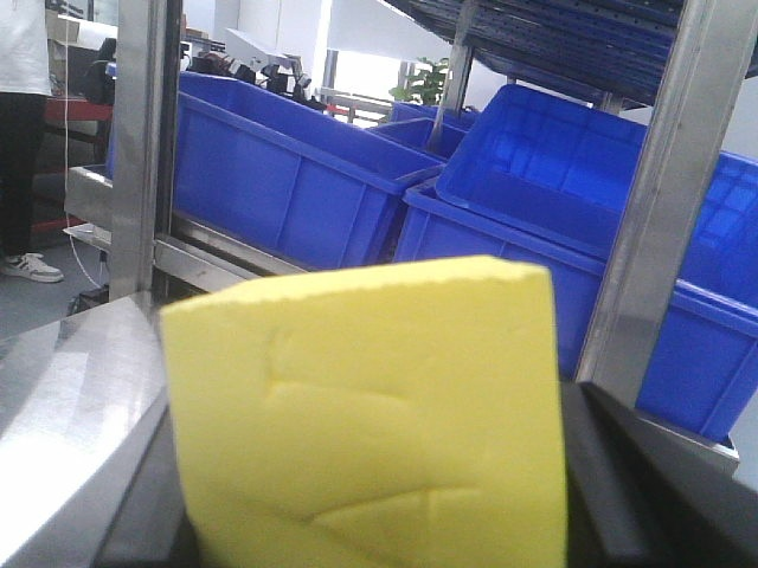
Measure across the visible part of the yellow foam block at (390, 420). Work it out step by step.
Real size: about 5.2 cm
Edges: (174, 436), (559, 409)
Apparent size = sqrt((559 - 174)^2 + (436 - 409)^2) = 386 px
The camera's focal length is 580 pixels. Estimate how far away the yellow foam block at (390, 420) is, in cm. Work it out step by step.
Distance from the camera = focal length * real size / apparent size = 580 * 5.2 / 386 = 7.8 cm
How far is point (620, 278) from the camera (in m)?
0.606
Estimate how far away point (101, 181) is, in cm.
83.6
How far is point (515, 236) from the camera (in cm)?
67.7
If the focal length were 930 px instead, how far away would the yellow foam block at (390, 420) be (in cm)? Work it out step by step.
Distance from the camera = focal length * real size / apparent size = 930 * 5.2 / 386 = 12.5 cm
